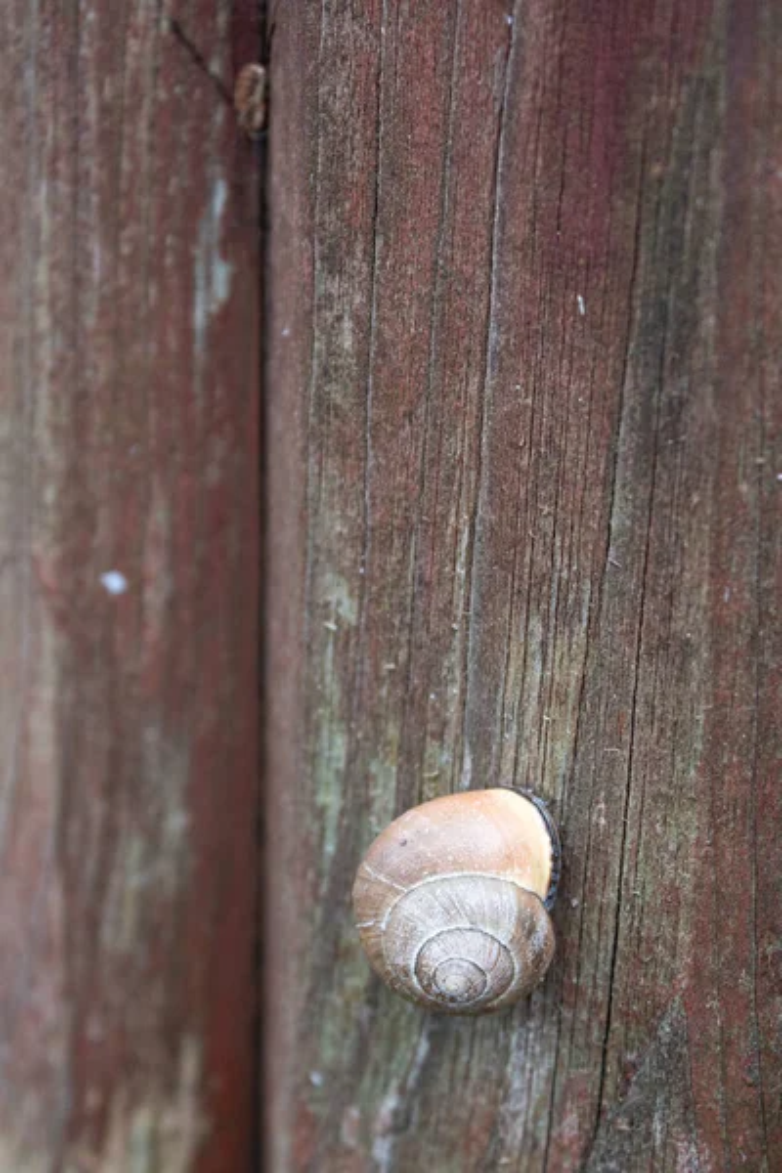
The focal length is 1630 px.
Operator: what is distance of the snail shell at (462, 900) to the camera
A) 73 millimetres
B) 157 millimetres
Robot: B) 157 millimetres
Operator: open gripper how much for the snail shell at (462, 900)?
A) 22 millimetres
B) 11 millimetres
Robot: A) 22 millimetres
